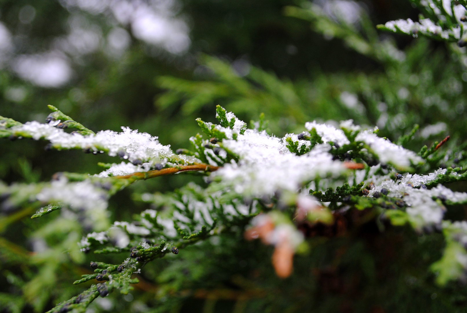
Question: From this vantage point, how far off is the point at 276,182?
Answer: 119 mm from the camera.

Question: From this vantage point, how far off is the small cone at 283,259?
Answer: 93 mm from the camera.

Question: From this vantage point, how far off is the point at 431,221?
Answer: 124 mm from the camera.

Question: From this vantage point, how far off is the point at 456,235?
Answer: 121 mm from the camera.

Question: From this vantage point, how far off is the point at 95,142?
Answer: 137 mm from the camera.

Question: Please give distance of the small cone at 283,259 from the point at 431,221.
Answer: Roughly 69 mm.

